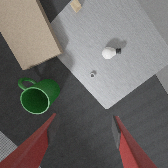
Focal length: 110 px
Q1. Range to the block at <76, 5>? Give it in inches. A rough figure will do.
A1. 11in.

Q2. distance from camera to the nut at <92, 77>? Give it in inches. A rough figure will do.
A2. 14in from the camera.

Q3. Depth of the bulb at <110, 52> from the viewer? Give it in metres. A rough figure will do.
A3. Its depth is about 0.29m.

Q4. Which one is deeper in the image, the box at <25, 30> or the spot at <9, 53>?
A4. The spot at <9, 53> is the more distant one.

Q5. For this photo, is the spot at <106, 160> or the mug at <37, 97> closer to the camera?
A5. The mug at <37, 97>, it seems.

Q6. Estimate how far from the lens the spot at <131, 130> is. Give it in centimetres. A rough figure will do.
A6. It's roughly 39cm from the lens.

